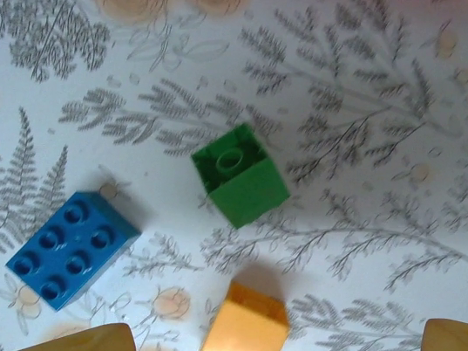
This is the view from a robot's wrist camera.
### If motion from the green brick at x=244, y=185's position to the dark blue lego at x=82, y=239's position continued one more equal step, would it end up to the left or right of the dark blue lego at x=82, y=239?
left

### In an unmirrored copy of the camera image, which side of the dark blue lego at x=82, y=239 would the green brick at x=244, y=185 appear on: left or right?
right

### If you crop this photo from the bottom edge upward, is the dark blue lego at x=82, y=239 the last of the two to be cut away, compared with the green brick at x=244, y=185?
no

